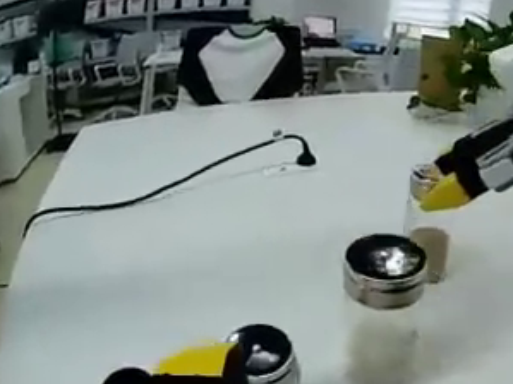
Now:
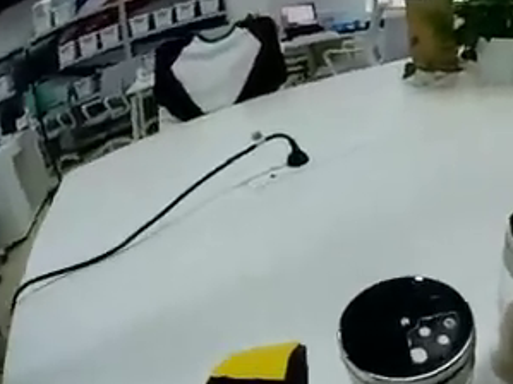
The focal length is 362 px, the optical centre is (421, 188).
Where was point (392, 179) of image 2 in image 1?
[384, 191]
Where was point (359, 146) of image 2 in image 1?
[360, 160]
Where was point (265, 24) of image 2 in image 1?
[293, 33]
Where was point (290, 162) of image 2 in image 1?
[300, 161]
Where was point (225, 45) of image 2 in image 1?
[253, 44]
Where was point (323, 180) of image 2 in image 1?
[326, 182]
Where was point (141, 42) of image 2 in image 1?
[165, 17]
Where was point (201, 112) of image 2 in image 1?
[218, 101]
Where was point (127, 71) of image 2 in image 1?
[145, 43]
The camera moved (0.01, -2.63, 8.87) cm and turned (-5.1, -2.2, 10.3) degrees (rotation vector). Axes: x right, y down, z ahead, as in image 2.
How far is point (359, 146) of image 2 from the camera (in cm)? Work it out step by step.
Match in image 1: (360, 160)
Lens distortion: small
Without the rotation = (360, 160) rotated by (5.1, 2.2, -10.3) degrees = (367, 138)
Shift in x = 367 - 359 = 8 px, too small to triangulate
Depth ~ 64.9 cm
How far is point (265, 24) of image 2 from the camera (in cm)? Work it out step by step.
Match in image 1: (293, 33)
Lens distortion: too large to triangulate
Depth ~ 104.8 cm
